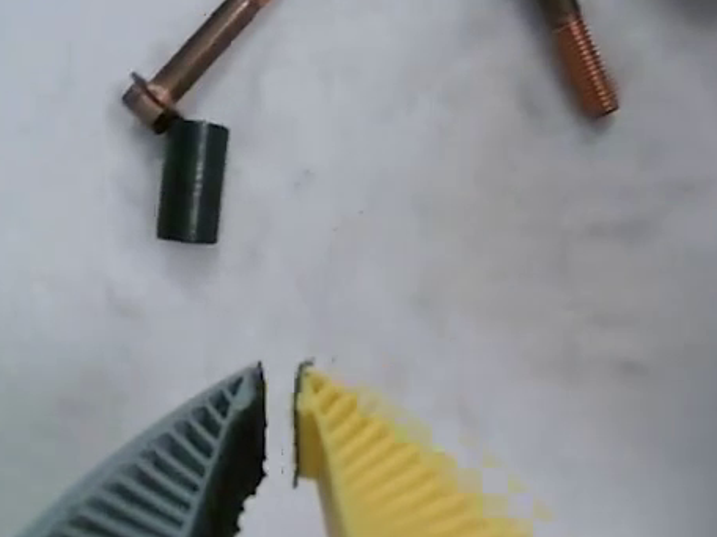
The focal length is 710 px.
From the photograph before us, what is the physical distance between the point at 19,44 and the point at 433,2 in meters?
0.130

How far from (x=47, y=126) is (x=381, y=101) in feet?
0.343

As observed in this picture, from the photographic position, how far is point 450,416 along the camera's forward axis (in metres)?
0.209

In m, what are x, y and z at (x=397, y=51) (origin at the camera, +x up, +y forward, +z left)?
(0.065, 0.210, -0.011)

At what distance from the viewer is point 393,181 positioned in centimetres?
21.0

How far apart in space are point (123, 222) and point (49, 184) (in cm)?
2.7

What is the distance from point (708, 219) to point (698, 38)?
0.167 ft

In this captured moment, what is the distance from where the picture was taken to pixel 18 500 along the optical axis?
21.7cm

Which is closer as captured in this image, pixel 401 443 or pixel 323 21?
pixel 401 443

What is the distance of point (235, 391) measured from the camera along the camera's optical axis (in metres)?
0.121

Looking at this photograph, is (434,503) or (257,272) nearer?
(434,503)

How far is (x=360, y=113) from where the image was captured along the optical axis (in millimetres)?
210

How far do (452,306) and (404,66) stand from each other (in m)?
0.072

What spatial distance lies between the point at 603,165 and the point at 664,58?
34 millimetres

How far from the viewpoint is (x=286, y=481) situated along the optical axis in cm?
21.2

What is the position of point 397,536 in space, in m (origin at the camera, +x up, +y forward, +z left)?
(-0.033, 0.090, -0.005)

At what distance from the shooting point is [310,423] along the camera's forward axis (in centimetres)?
11.5

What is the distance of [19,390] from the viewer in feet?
0.712

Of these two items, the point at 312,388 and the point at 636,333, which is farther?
the point at 636,333

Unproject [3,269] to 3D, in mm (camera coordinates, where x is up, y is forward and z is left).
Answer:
(0, 217, 112)

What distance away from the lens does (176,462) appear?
0.100 m
